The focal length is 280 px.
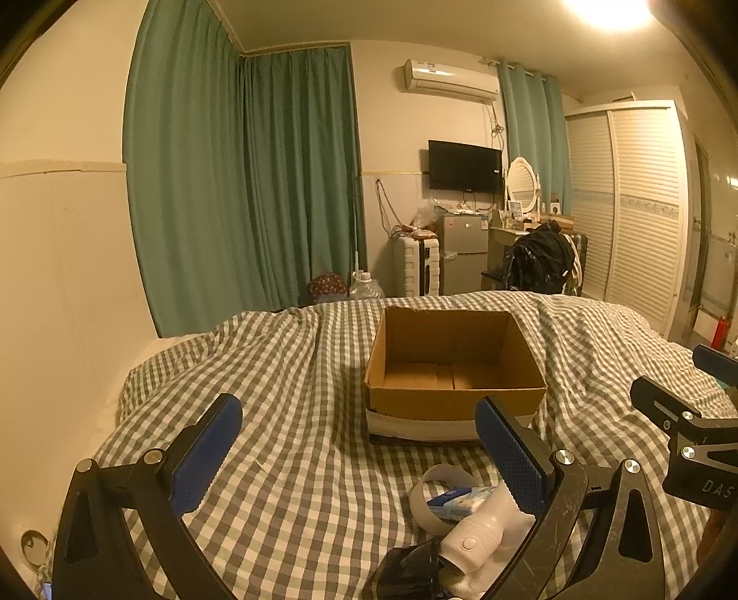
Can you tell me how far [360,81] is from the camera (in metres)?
1.798

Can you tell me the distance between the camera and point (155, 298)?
78.1cm

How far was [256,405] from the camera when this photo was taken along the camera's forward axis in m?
0.311

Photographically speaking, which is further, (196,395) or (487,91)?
(487,91)

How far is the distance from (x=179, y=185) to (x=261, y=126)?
138.5 cm

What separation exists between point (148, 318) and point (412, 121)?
7.676 ft

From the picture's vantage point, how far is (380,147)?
203.8cm

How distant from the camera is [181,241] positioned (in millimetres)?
1000

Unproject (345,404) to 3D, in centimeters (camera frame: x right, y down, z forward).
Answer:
(-1.7, 12.6, 39.1)

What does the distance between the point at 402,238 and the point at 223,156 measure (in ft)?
4.509

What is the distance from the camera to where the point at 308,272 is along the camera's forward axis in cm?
242.7

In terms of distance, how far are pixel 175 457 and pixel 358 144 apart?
2425 mm

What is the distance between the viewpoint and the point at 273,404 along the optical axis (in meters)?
0.329

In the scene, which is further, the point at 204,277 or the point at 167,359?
the point at 204,277

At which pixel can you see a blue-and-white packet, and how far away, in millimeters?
(456,501), 217 millimeters

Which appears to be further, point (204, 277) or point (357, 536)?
point (204, 277)

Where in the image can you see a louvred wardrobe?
(636,208)

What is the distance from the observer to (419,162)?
82.25 inches

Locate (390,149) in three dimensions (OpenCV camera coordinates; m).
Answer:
(0.274, -1.369, 2.045)

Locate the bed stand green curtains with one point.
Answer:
[240, 185]
